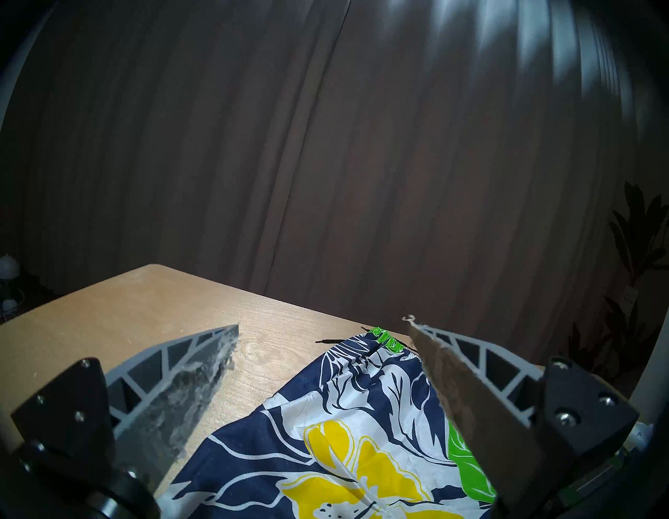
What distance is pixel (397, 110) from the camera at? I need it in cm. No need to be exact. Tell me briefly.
The camera is 104 cm from pixel (397, 110).
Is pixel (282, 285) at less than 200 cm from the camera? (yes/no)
Yes.
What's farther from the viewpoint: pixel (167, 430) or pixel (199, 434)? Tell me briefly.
Pixel (199, 434) lies farther out.
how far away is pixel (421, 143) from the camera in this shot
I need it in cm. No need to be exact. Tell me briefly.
The depth is 106 cm.
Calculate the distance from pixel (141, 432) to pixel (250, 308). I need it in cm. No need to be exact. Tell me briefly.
I'd say 38 cm.
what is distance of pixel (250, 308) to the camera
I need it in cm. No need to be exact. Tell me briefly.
Close to 42 cm.
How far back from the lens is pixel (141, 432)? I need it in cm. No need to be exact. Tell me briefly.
I'd say 5 cm.
